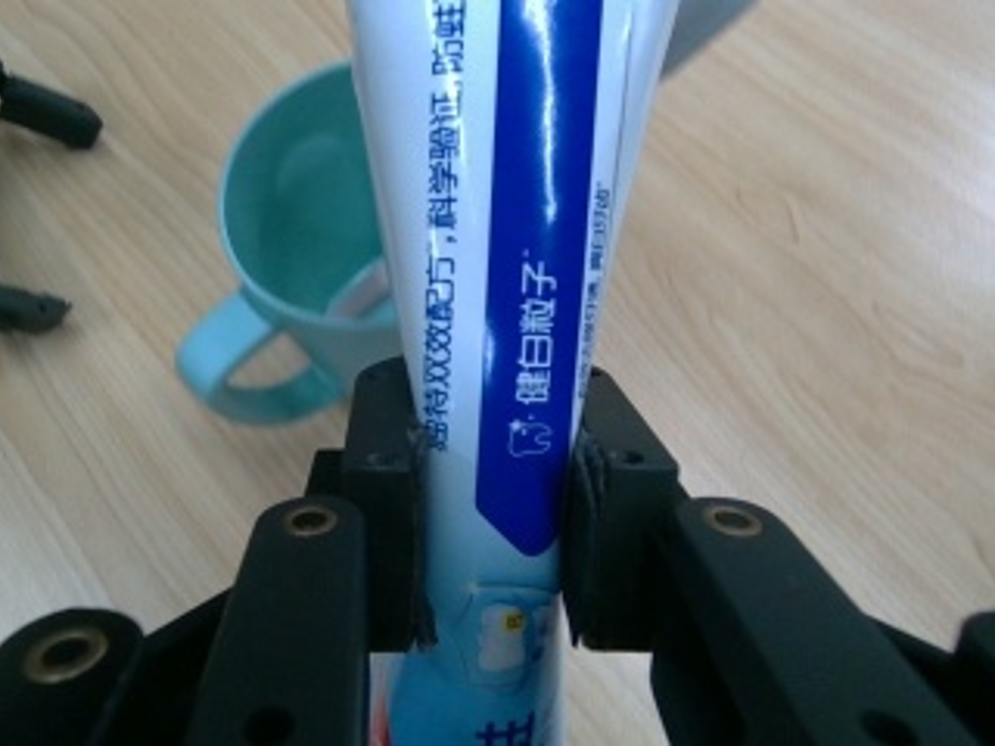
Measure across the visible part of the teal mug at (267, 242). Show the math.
Actual size ≈ 9.6 cm
Edges: (246, 125), (299, 416)
Size in the image = sqrt((299 - 246)^2 + (416 - 125)^2) = 296 px
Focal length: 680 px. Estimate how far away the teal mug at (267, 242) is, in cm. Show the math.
Depth = focal length * actual size / size in the image = 680 * 9.6 / 296 = 22.1 cm
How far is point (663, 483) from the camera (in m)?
0.074
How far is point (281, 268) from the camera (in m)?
0.218
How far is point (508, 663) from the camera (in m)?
0.085
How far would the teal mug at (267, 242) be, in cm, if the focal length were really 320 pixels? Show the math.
Depth = focal length * actual size / size in the image = 320 * 9.6 / 296 = 10.4 cm
